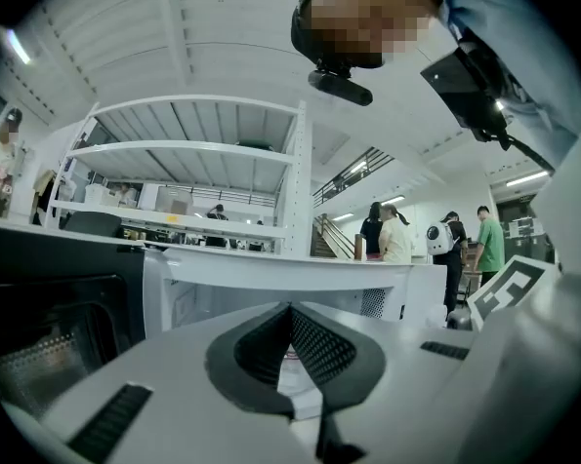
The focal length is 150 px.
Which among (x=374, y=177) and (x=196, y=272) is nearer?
(x=196, y=272)

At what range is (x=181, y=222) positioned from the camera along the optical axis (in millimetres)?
583

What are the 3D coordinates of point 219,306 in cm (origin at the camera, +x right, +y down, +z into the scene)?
(-18.1, 19.0, 33.1)

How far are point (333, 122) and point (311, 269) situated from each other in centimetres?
204.9

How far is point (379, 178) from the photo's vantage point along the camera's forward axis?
10.827 feet

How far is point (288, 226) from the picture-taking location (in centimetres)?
70.8

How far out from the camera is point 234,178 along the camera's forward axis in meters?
1.059

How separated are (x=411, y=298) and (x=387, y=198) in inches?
193.65

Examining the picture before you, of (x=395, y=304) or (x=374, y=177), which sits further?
(x=374, y=177)

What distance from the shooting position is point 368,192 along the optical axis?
4.024 meters

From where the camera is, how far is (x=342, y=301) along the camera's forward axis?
0.280 meters

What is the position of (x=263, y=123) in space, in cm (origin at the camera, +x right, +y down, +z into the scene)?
(-20.3, -81.9, 95.4)

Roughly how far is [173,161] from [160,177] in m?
0.396

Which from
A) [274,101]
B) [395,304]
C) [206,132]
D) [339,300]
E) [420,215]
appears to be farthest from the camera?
[420,215]

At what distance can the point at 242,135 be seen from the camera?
3.552ft

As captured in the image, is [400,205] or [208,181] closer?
[208,181]

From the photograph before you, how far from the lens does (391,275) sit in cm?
17.4

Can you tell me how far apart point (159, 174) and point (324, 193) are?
232.68 inches

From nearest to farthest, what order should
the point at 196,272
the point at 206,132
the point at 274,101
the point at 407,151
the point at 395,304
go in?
the point at 196,272
the point at 395,304
the point at 206,132
the point at 274,101
the point at 407,151

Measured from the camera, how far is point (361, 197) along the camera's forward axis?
440.6 cm

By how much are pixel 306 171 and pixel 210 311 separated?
1.279 m

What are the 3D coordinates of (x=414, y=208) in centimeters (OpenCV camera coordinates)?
(331.8, -64.2, 327.3)

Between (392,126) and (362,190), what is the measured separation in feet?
8.003
